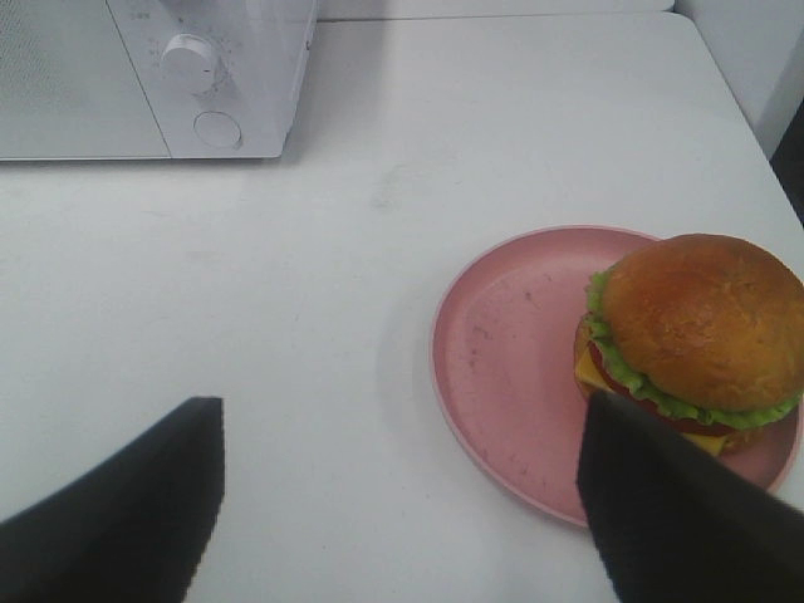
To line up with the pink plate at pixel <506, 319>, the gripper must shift right.
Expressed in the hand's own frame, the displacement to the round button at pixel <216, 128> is 0.140 m to the left, 0.003 m up and 0.415 m forward.
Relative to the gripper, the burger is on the right.
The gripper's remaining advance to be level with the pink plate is 0.279 m.
